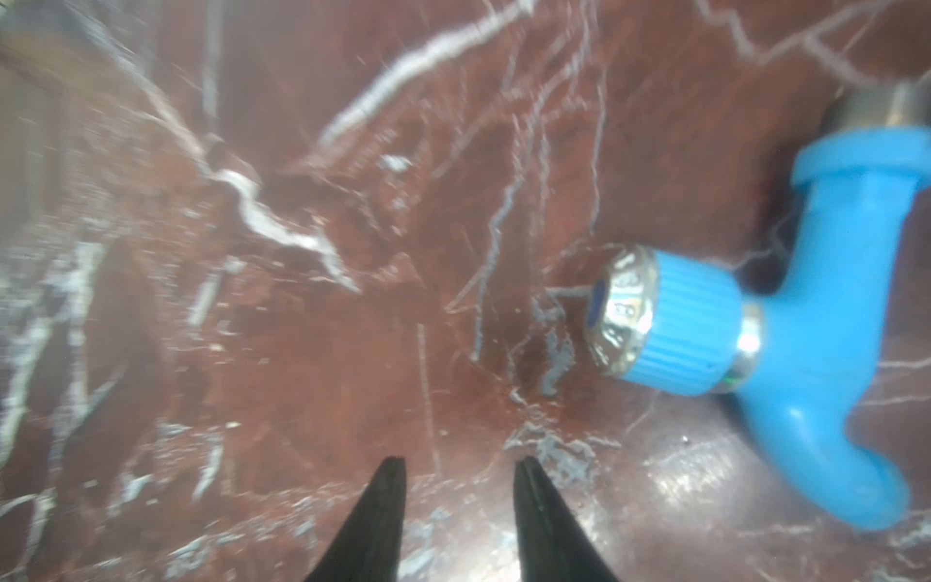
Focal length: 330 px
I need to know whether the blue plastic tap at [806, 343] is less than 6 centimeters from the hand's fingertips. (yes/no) no
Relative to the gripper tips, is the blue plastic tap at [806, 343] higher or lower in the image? higher
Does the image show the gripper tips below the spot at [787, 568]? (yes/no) no
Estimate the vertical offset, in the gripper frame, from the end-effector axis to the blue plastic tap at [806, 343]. 3.7 centimeters up
